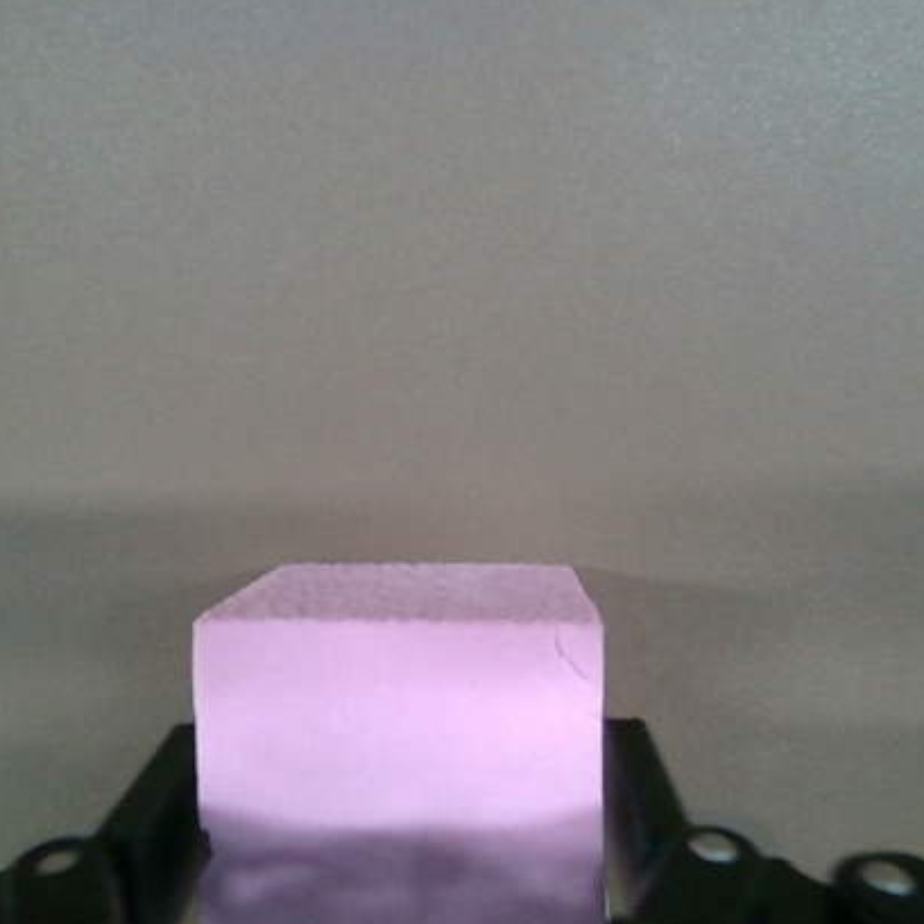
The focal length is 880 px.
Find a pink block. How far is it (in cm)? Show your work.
Position in the image: (401, 714)
Endpoints: (198, 766), (601, 766)
Size in pixels = 601 - 198 = 403 px
Actual size ≈ 5.8 cm
Depth = focal length × actual size / size in pixels = 880 × 5.8 / 403 = 12.7 cm
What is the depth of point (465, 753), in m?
0.125
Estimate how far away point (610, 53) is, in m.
0.163
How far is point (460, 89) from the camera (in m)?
0.161
